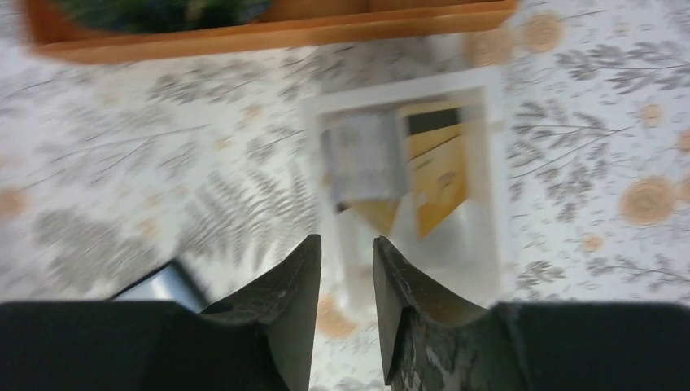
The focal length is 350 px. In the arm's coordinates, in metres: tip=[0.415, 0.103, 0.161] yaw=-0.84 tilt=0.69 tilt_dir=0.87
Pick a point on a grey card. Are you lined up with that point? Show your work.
Grey card: pixel (366, 160)
Where the gripper would land if lowered straight down: (369, 186)
Error right in the picture ~ -0.003 m
Error up in the picture ~ 0.023 m
Picture right, in the arm's axes = (cos(yaw), sin(yaw)) = (cos(-0.84), sin(-0.84)) = (0.667, -0.745)
Picture up, in the arm's axes = (-sin(yaw), cos(yaw)) = (0.745, 0.667)
Move = error right * picture right + error up * picture up = -0.003 * (0.667, -0.745) + 0.023 * (0.745, 0.667) = (0.015, 0.018) m
New position = tip + move = (0.415, 0.103) + (0.015, 0.018) = (0.430, 0.121) m
Length of the move = sqrt(0.015**2 + 0.018**2) = 0.023 m
Lined up (within 0.02 m)? 0.023 >= 0.02, so no
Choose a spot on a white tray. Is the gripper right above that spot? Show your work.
White tray: pixel (488, 155)
Where the gripper would land if lowered straight down: (369, 186)
Error right in the picture ~ 0.097 m
Error up in the picture ~ 0.027 m
Picture right, in the arm's axes = (cos(yaw), sin(yaw)) = (cos(-0.84), sin(-0.84)) = (0.667, -0.745)
Picture up, in the arm's axes = (-sin(yaw), cos(yaw)) = (0.745, 0.667)
Move = error right * picture right + error up * picture up = 0.097 * (0.667, -0.745) + 0.027 * (0.745, 0.667) = (0.085, -0.054) m
New position = tip + move = (0.415, 0.103) + (0.085, -0.054) = (0.500, 0.049) m
Length of the move = sqrt(0.085**2 + (-0.054)**2) = 0.101 m
Lined up (within 0.02 m)? 0.101 >= 0.02, so no
